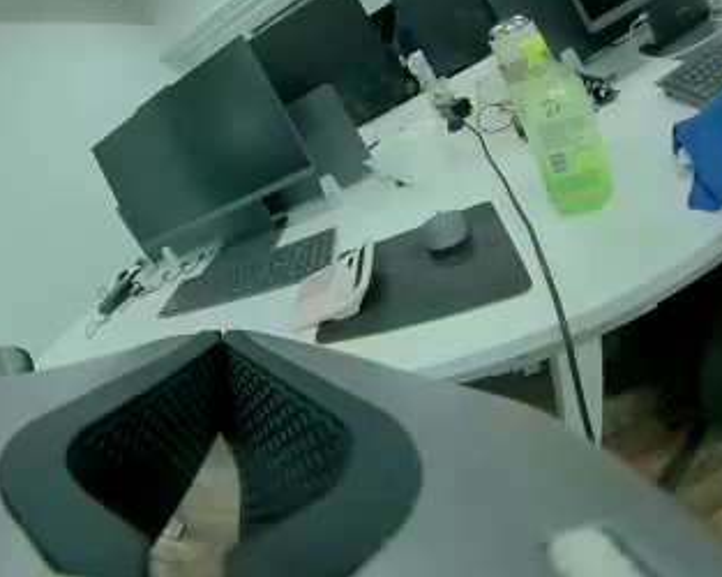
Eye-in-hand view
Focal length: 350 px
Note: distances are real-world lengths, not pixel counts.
- Length of the straight line joining the spot at pixel 448,375 and the spot at pixel 418,98? Tell me briefly.
- Roughly 104.3 cm in a straight line.
- Report the depth difference of the spot at pixel 504,261 with respect to the spot at pixel 448,375. Answer in a sentence.
- That's about 5.6 cm.
- The spot at pixel 418,98 vs the spot at pixel 81,144, which is nearer the lens? Tell me briefly.
- Should be the spot at pixel 418,98.
- Find the depth of the spot at pixel 155,393. Answer in a sentence.
- The spot at pixel 155,393 sits about 7.9 cm away.
